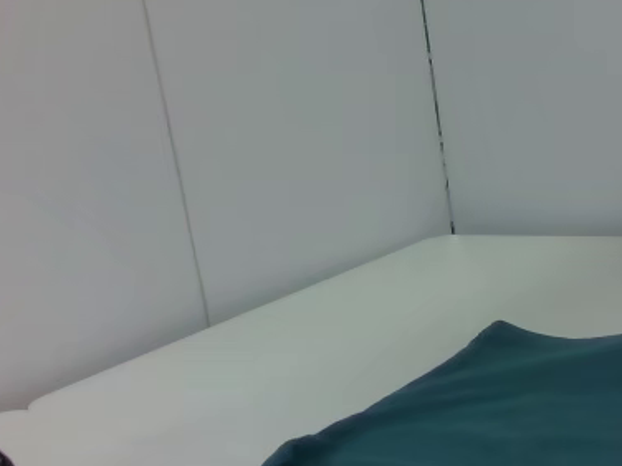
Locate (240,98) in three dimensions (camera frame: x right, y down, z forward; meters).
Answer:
(-0.072, -0.139, 1.039)

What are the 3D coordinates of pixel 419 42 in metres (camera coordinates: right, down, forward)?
(0.131, -0.231, 1.214)

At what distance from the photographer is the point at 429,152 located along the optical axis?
1.237m

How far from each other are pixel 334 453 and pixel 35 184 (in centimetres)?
41.0

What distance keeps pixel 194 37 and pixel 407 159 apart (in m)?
0.333

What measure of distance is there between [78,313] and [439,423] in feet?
1.348

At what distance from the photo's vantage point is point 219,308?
103.3cm

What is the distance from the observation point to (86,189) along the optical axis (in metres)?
0.924

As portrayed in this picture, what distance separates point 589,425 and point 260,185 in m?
0.540

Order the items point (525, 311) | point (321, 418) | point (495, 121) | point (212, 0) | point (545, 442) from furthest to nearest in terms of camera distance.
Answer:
point (495, 121) > point (212, 0) > point (525, 311) > point (321, 418) > point (545, 442)

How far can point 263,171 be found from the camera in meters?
1.064

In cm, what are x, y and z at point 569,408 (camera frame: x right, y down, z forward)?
(16.4, 11.2, 62.6)

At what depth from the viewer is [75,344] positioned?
923mm

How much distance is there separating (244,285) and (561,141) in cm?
38.6

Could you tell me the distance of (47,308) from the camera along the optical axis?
0.902 metres

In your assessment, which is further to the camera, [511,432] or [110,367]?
[110,367]

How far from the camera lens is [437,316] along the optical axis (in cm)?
89.8

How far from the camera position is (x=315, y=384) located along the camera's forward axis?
77.4 centimetres

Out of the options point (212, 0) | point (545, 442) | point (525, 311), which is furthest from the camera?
point (212, 0)

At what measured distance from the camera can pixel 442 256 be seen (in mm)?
1127

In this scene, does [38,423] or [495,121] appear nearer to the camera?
[38,423]

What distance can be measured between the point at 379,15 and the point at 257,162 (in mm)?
250

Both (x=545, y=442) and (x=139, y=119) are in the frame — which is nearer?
(x=545, y=442)
